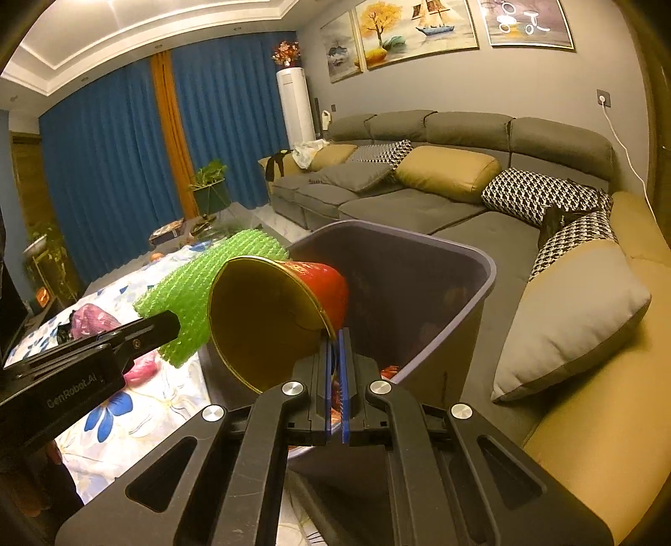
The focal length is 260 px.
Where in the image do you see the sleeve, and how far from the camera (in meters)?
(197,286), 0.153 meters

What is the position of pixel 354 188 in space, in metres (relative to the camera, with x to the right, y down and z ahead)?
(0.133, -0.551, 1.586)

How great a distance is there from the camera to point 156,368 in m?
0.236

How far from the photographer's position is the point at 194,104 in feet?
7.442

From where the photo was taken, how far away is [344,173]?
174.0 cm

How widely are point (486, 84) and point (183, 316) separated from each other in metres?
1.942

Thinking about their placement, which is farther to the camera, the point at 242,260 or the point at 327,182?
the point at 327,182

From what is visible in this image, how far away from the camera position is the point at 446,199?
1319 mm

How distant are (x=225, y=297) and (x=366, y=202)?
1.363 metres

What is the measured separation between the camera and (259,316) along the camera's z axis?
0.476ft

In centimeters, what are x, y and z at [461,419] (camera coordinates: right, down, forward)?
(3.7, 4.2, 6.0)

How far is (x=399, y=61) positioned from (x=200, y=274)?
93.47 inches

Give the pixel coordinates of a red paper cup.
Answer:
[323, 277]

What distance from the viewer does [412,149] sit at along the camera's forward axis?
1584 mm

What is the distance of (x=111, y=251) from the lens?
2.328 meters

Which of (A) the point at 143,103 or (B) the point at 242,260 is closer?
(B) the point at 242,260

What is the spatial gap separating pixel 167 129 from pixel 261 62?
1454 mm

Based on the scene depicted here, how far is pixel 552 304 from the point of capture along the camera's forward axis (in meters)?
0.302

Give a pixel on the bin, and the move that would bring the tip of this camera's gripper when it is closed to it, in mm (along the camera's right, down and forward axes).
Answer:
[474,311], offset (94, -12, 27)

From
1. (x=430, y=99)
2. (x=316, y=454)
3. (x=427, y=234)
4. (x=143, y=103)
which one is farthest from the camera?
(x=143, y=103)
